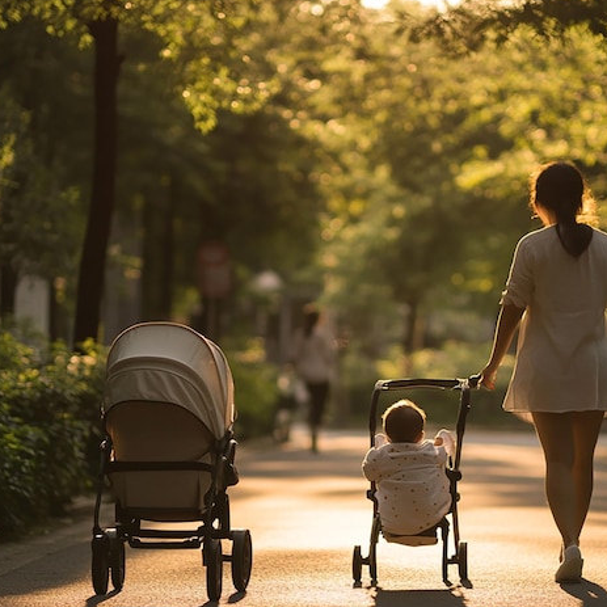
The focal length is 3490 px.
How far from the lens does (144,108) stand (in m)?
43.5

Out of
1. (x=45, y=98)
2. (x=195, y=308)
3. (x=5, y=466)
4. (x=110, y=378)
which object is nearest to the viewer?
(x=110, y=378)

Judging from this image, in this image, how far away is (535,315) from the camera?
1693 centimetres

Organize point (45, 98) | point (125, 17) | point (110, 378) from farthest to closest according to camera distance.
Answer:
point (45, 98) → point (125, 17) → point (110, 378)

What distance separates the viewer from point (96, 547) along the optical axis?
15723 millimetres

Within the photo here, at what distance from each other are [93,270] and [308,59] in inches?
756

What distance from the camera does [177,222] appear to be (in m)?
63.9

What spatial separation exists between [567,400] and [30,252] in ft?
71.6

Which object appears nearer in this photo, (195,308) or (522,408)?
(522,408)

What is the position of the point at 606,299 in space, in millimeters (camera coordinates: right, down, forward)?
(1465, -19, 16857)

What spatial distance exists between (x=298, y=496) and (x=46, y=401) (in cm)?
499

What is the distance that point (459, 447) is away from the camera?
54.3 feet

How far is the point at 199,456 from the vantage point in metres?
15.7

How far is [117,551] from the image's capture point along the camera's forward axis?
16027 mm

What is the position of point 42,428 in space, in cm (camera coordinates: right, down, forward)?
(-179, 85, 2388)

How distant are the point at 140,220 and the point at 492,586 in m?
45.3

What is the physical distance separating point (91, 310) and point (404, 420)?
50.3 feet

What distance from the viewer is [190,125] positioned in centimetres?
4635

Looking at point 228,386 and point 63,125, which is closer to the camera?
point 228,386

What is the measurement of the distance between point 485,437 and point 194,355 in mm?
49589

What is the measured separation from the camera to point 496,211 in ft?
258

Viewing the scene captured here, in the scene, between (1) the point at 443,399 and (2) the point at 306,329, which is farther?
(1) the point at 443,399

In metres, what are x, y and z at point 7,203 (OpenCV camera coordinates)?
(-3.18, -1.07, 37.47)
